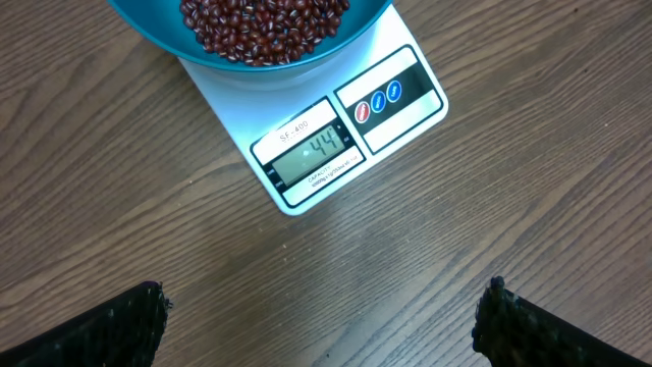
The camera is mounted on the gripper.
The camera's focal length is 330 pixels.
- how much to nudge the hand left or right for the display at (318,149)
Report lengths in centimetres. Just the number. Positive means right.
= -0.6
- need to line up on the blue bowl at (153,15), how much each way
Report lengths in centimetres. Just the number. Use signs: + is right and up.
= [-10.0, 7.6]
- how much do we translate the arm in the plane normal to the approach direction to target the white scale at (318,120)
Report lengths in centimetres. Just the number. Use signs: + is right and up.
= [-0.6, 0.8]
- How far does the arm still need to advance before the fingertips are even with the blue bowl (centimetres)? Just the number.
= 14.3
